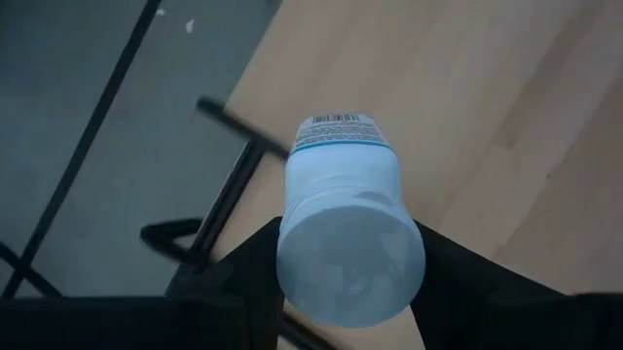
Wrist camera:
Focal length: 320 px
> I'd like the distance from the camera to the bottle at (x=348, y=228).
About 76mm
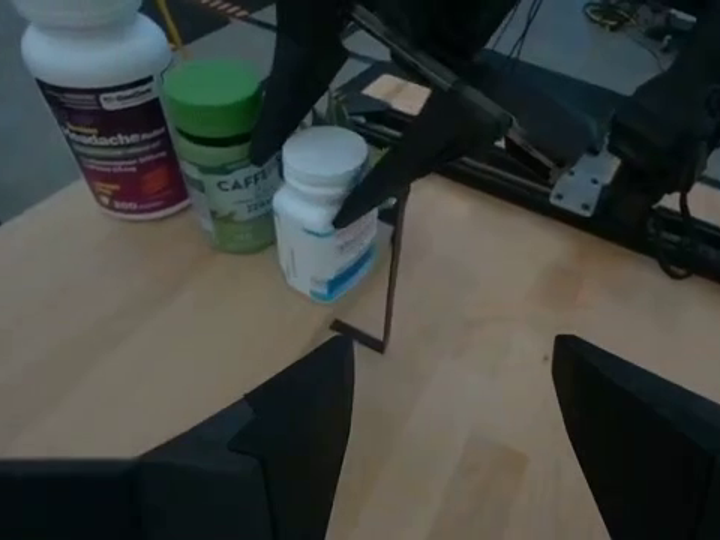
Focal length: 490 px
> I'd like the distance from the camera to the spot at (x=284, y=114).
About 229mm
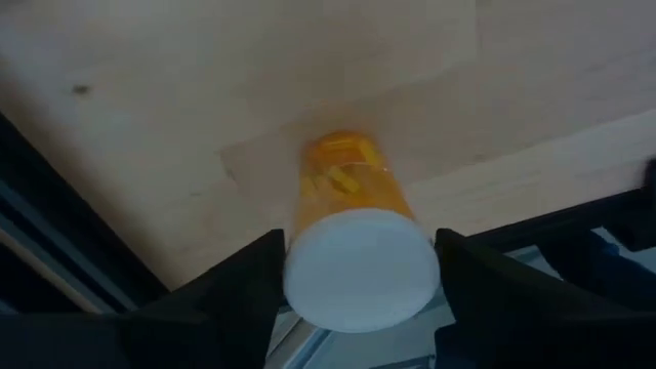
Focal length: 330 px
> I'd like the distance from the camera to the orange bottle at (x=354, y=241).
About 78mm
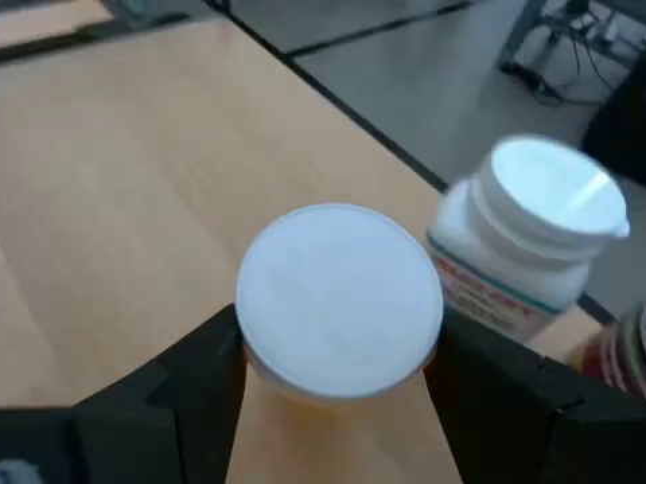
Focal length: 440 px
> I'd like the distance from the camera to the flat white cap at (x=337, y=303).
About 97mm
